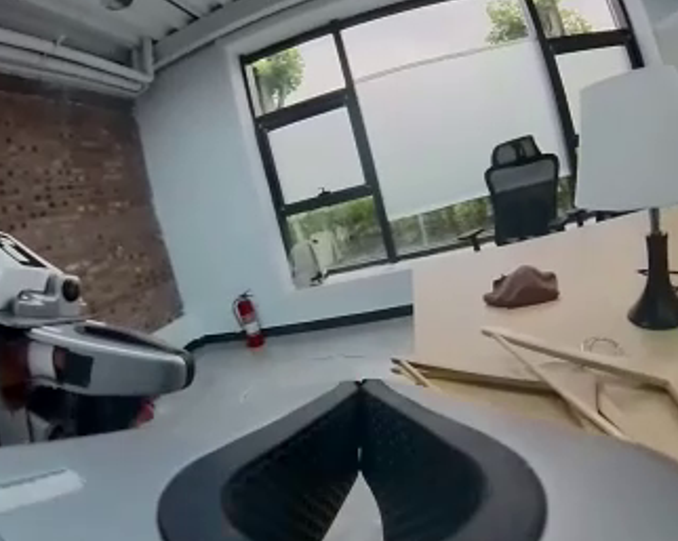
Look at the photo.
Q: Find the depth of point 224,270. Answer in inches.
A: Around 112.8in.
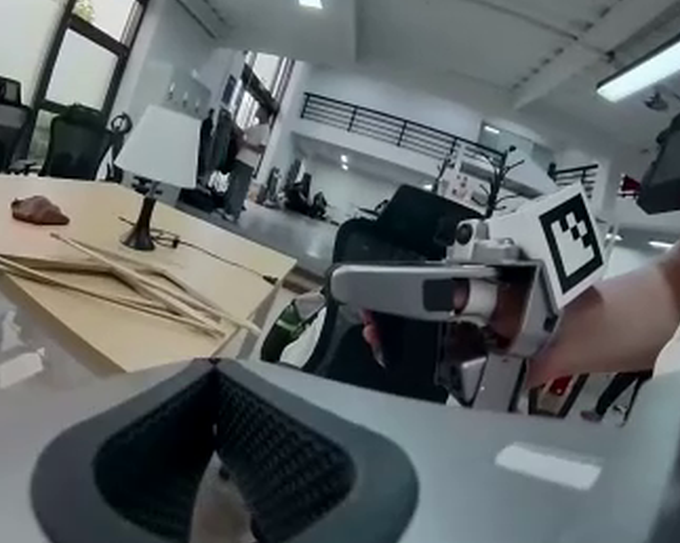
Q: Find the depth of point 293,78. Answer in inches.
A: Around 160.7in.
